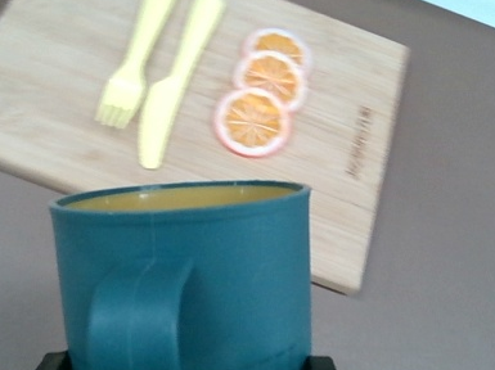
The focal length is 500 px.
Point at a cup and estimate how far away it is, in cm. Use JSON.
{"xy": [185, 276], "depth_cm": 10.9}
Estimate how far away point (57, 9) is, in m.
0.398
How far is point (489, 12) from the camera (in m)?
0.516
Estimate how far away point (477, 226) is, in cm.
40.2
